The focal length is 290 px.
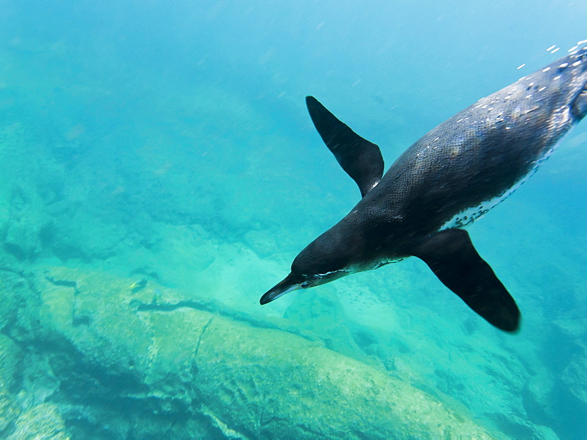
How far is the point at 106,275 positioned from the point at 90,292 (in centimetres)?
180

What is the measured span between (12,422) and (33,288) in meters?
4.94

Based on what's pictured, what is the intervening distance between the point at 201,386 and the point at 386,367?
26.3 feet

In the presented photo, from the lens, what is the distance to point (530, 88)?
1.73 metres

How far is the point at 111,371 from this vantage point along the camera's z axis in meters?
9.23

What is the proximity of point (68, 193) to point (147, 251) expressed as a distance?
8334mm

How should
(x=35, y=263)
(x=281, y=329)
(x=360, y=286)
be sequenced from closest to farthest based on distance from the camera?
(x=281, y=329), (x=35, y=263), (x=360, y=286)

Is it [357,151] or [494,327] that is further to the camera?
[357,151]

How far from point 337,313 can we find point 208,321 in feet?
22.7

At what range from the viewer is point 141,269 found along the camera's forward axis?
1733 cm

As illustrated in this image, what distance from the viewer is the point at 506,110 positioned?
1.62 meters

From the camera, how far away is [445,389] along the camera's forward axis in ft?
42.9

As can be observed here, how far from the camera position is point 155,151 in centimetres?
3062

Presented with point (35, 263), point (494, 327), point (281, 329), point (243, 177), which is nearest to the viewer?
point (494, 327)

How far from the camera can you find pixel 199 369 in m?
8.77

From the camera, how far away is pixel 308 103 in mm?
2656

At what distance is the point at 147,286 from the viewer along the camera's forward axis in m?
11.6

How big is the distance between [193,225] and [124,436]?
606 inches

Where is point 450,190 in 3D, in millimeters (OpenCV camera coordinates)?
(851, -158, 1552)

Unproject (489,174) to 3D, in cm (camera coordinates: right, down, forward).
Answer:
(106, -25, 155)

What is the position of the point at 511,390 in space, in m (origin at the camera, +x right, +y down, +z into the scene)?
(10.75, 8.43, 14.14)

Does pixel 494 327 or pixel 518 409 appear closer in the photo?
pixel 494 327

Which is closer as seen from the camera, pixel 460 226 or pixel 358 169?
pixel 460 226
